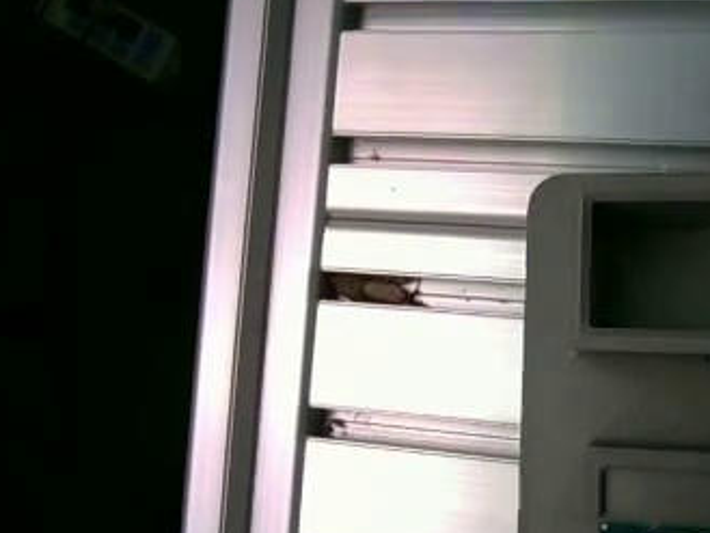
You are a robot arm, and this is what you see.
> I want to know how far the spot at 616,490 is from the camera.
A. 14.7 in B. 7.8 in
B
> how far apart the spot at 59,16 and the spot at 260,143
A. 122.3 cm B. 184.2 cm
A
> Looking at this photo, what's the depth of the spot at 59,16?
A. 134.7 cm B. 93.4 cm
A
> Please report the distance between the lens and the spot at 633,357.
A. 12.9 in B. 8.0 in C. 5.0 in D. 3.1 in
B
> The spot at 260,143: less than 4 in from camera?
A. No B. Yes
A
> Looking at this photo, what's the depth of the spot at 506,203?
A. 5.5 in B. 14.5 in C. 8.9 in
C
